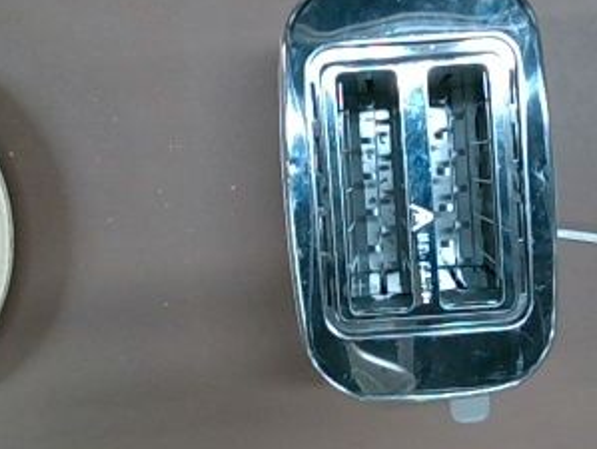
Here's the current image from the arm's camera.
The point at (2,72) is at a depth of 64.4 centimeters.
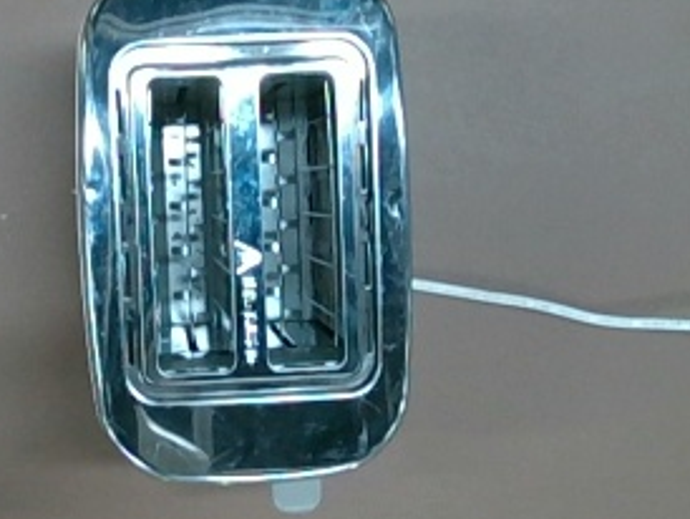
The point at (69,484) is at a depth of 62.3 centimeters.
